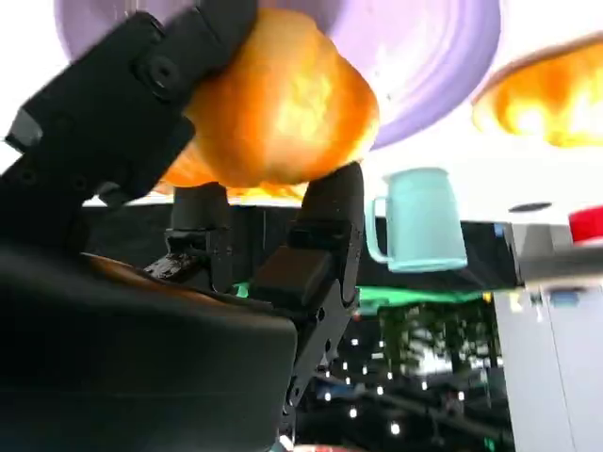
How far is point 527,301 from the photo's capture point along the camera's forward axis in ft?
6.763

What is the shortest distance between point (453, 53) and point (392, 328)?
4067mm

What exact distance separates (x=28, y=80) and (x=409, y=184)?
30.9 centimetres

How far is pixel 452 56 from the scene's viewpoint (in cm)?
18.2

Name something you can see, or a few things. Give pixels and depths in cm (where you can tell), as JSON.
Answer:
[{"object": "bread", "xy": [284, 104]}, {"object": "plate", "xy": [433, 56], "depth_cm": 18.6}]

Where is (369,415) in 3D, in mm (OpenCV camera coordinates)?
(720, 1968, 3872)

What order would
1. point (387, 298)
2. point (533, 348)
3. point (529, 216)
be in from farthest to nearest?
point (533, 348), point (387, 298), point (529, 216)

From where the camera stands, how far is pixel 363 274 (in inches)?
33.58

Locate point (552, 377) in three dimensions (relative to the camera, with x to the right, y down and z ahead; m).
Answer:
(1.336, 0.788, 1.944)

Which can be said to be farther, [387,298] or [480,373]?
[480,373]

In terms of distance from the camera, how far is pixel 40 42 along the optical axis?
17.9cm

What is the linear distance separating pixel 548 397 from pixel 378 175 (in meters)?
2.249

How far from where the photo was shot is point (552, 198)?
48.0 centimetres

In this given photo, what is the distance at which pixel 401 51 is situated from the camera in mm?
187

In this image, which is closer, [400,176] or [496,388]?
[400,176]

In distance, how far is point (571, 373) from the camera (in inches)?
73.12

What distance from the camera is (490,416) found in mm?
3779

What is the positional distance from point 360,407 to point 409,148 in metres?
4.092
